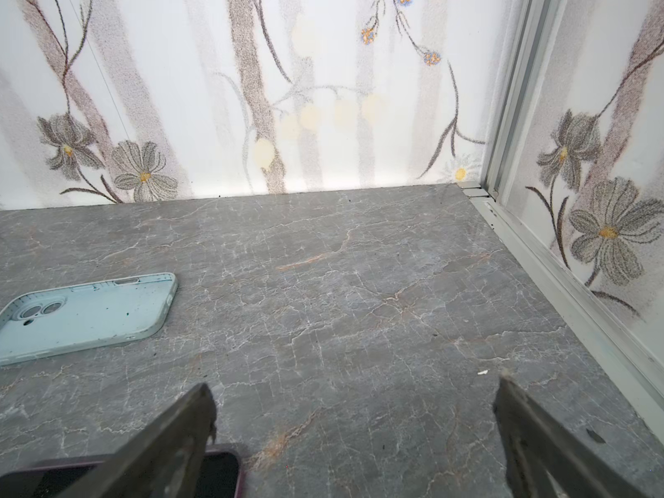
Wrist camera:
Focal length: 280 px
Along the camera's viewing axis, the surface at [530, 50] is 14.2 inches out.
The straight-line distance between the surface at [606, 431] and the surface at [530, 50] is 16.7 inches.
In the comparison between the surface at [606, 431] and the surface at [190, 173], the closer to the camera is the surface at [606, 431].
Depth-wise, the surface at [277, 165] exceeds the surface at [571, 278] by 6.2 inches.
The surface at [42, 297] has a depth from the camera of 12.3 inches.
